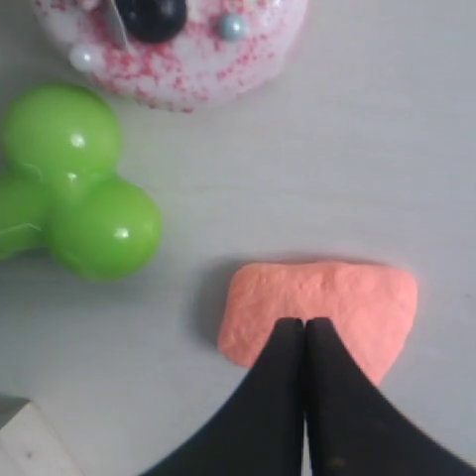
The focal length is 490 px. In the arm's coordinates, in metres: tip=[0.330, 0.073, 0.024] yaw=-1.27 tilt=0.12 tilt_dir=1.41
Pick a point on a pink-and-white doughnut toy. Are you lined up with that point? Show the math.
Pink-and-white doughnut toy: pixel (174, 45)
Going straight down, the gripper lands at: (314, 300)
Error right in the image: about -0.032 m
Error up in the image: about 0.071 m
Image right, in the arm's axes = (cos(yaw), sin(yaw)) = (cos(-1.27), sin(-1.27)) = (0.296, -0.955)
Image up, in the arm's axes = (-sin(yaw), cos(yaw)) = (0.955, 0.296)
Move = error right * image right + error up * image up = -0.032 * (0.296, -0.955) + 0.071 * (0.955, 0.296) = (0.058, 0.052) m
Target = tip + move = (0.330, 0.073) + (0.058, 0.052) = (0.388, 0.125) m
Length of the move = sqrt(0.058^2 + 0.052^2) = 0.078 m
Lined up (within 0.02 m)? 0.078 >= 0.02, so no
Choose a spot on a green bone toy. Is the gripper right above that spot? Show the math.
Green bone toy: pixel (68, 189)
Going straight down, the gripper lands at: (314, 300)
Error right in the image: about -0.067 m
Error up in the image: about 0.033 m
Image right, in the arm's axes = (cos(yaw), sin(yaw)) = (cos(-1.27), sin(-1.27)) = (0.296, -0.955)
Image up, in the arm's axes = (-sin(yaw), cos(yaw)) = (0.955, 0.296)
Move = error right * image right + error up * image up = -0.067 * (0.296, -0.955) + 0.033 * (0.955, 0.296) = (0.012, 0.074) m
Target = tip + move = (0.330, 0.073) + (0.012, 0.074) = (0.342, 0.147) m
Length of the move = sqrt(0.012^2 + 0.074^2) = 0.075 m
Lined up (within 0.02 m)? 0.075 >= 0.02, so no
